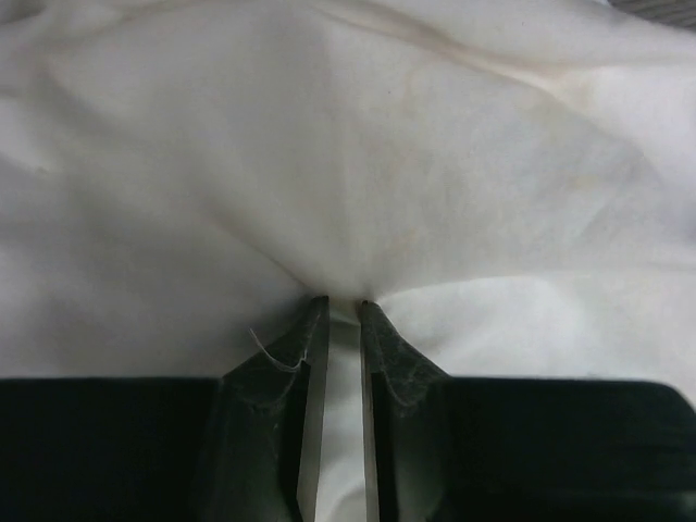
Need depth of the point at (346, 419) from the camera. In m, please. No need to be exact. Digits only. 0.15
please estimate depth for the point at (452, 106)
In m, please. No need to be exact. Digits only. 0.14
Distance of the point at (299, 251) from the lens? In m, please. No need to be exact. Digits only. 0.14
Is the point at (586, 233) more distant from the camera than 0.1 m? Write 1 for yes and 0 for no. 1
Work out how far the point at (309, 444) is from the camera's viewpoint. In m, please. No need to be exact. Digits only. 0.08
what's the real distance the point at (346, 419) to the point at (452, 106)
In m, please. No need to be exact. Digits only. 0.11
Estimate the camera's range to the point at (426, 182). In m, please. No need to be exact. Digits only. 0.14
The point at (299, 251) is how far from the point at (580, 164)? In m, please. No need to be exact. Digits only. 0.10
